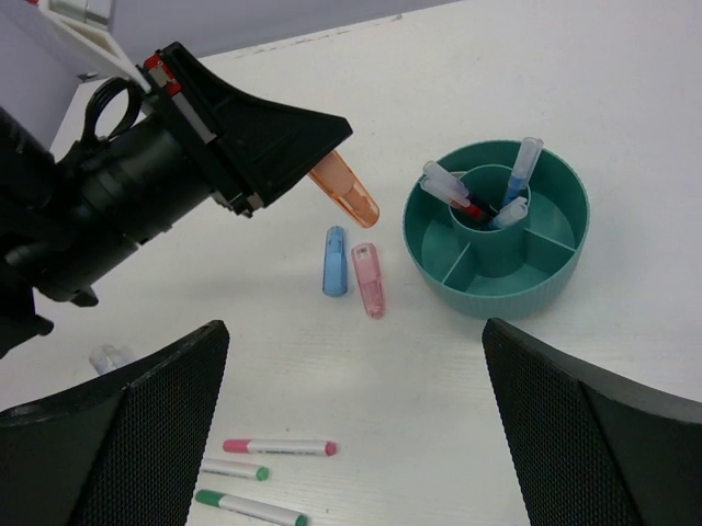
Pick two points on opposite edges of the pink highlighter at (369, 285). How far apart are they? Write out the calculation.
True size ≈ 8.7 cm
Edge pixels: (362, 243), (375, 318)
Apparent size = √((375 − 362)² + (318 − 243)²) = 76 px
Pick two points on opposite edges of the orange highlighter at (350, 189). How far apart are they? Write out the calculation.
True size ≈ 2.2 cm
Edge pixels: (336, 202), (359, 182)
Apparent size = √((359 − 336)² + (202 − 182)²) = 30 px
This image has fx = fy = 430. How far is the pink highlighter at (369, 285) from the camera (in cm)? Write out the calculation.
Depth = focal length × true size ÷ apparent size = 430 × 8.7 ÷ 76 = 49.2 cm
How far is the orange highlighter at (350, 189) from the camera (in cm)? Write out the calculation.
Depth = focal length × true size ÷ apparent size = 430 × 2.2 ÷ 30 = 31.5 cm
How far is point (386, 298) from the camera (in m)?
0.46
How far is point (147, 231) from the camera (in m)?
0.25
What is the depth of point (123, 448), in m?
0.09
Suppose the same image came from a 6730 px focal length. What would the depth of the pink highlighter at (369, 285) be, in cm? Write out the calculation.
Depth = focal length × true size ÷ apparent size = 6730 × 8.7 ÷ 76 = 770.4 cm
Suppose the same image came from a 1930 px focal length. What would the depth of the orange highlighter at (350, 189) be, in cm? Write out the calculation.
Depth = focal length × true size ÷ apparent size = 1930 × 2.2 ÷ 30 = 141.5 cm
